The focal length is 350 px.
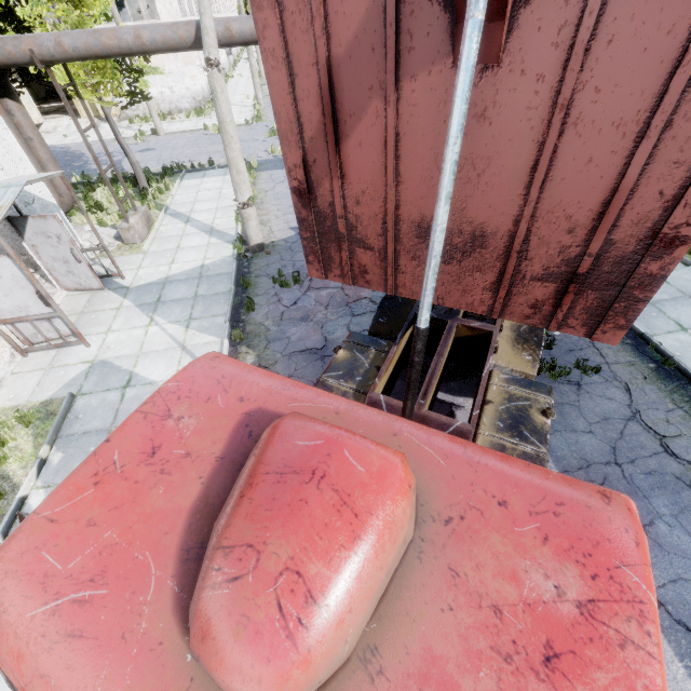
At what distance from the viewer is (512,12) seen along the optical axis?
186 centimetres

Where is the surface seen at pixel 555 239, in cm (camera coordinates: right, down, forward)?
(158, -80, 260)

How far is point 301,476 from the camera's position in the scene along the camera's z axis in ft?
4.81

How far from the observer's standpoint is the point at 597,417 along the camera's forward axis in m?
6.11

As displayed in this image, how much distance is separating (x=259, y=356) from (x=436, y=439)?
6186 mm

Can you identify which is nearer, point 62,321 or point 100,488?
point 100,488

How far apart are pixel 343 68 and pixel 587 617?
10.7ft

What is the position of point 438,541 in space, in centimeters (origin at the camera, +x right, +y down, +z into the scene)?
(41, 85, 150)

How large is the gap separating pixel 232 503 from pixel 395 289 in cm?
272

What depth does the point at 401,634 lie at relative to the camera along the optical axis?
4.25ft

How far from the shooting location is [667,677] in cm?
380

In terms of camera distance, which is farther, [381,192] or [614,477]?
[614,477]

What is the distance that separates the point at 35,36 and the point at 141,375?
28.7 feet

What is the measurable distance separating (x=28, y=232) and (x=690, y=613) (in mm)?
14292

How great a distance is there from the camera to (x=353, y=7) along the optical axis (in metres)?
2.13

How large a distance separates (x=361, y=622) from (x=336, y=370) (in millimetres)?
4064

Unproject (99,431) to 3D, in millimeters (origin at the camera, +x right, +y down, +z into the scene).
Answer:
(-4652, 1626, 6543)

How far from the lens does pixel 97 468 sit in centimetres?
186

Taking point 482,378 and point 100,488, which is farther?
point 482,378

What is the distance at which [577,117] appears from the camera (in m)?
2.05

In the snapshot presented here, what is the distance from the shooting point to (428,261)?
2.56 m

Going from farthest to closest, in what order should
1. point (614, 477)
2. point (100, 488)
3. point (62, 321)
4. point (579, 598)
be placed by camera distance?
point (62, 321), point (614, 477), point (100, 488), point (579, 598)

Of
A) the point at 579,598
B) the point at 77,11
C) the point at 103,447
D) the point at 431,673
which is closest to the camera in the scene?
the point at 431,673
